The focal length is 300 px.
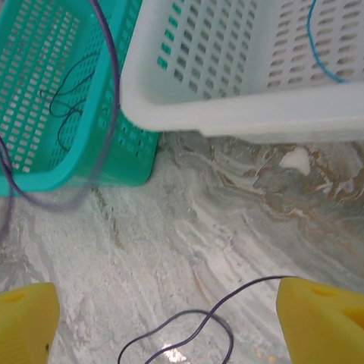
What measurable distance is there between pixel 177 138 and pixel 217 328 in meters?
0.161

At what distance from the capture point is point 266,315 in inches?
7.34

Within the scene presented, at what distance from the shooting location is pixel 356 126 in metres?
0.097

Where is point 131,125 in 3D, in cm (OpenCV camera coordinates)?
(-4.0, -4.5, 23.4)

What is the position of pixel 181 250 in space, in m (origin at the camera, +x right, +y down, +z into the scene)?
(-0.001, 0.054, 0.234)

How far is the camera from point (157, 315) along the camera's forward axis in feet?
0.740

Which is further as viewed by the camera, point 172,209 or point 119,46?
point 172,209

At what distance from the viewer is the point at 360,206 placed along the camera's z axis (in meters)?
0.180

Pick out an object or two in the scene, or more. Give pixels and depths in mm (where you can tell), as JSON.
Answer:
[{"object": "black cable", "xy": [68, 91]}, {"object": "thick purple arm cable", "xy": [115, 64]}, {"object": "teal basket", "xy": [34, 181], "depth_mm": 187}]

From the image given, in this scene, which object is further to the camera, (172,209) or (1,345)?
(172,209)

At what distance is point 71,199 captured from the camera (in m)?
0.331

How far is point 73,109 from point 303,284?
0.366m

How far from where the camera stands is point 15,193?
0.199 meters

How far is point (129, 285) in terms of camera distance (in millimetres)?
249

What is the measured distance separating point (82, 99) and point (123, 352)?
11.79 inches

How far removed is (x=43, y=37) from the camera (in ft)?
1.315

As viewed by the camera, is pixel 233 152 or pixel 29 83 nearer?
pixel 233 152

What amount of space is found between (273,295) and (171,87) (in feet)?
0.473
